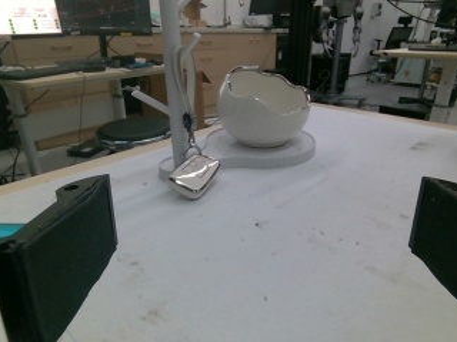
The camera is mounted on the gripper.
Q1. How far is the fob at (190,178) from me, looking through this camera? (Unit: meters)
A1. 0.344 meters.

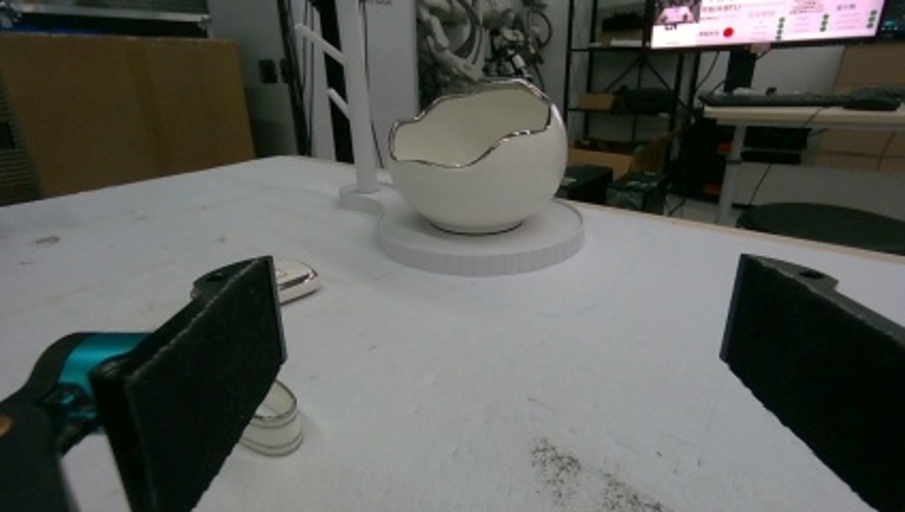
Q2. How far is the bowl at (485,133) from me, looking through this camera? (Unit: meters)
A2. 0.391 meters.

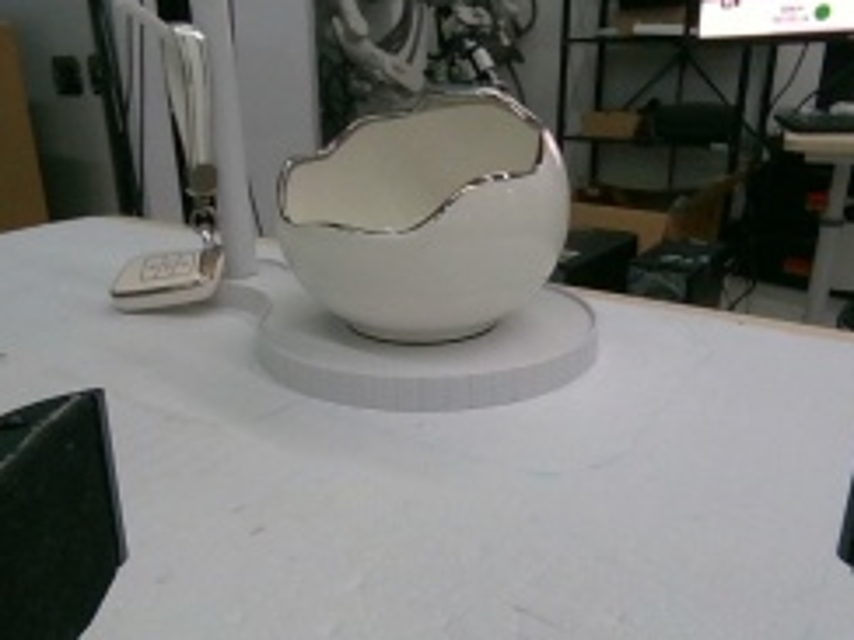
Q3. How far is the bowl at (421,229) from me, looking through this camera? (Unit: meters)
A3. 0.294 meters.

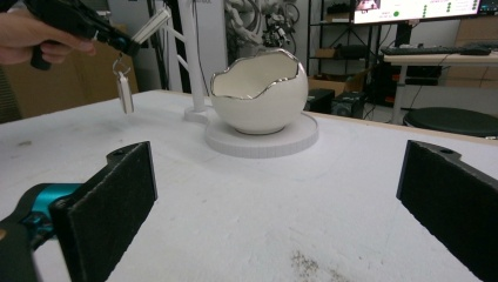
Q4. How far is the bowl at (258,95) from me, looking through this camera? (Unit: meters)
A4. 0.296 meters.

